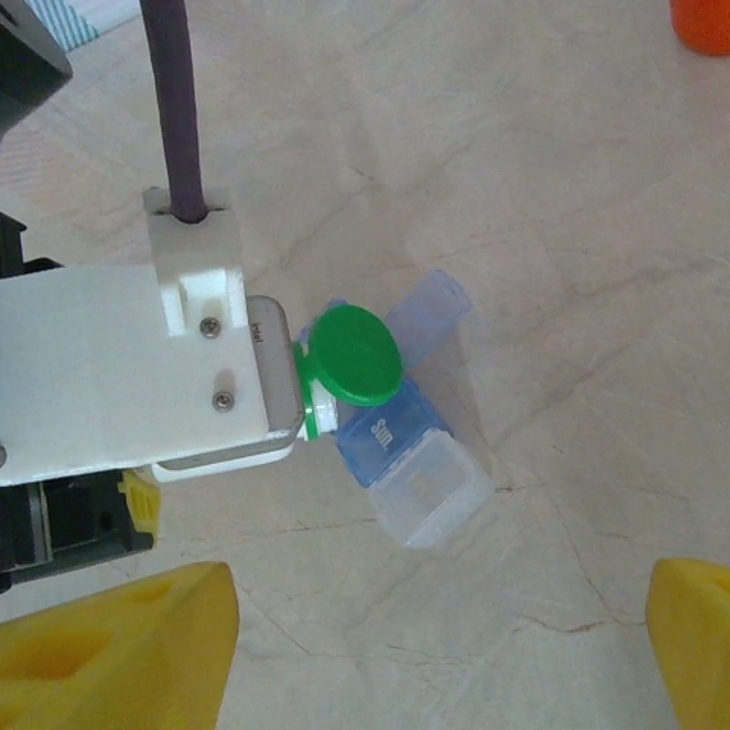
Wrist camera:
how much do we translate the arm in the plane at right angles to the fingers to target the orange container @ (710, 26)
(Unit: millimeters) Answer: right 109 / up 90
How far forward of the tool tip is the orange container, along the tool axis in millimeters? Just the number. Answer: 208
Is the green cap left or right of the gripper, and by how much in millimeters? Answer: left 30
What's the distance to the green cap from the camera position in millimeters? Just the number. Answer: 203
